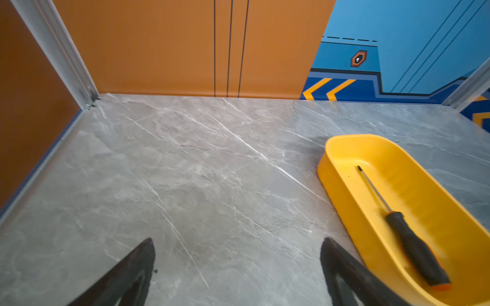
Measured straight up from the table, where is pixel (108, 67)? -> 1.8 inches
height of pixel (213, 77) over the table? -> 1.4 inches
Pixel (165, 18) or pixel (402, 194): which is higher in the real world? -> pixel (165, 18)
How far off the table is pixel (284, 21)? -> 6.8 inches
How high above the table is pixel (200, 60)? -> 3.0 inches
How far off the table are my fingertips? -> 6.5 inches
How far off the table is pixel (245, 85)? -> 0.8 inches
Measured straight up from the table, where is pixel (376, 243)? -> 2.1 inches
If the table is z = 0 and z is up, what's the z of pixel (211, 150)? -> 0.0 inches
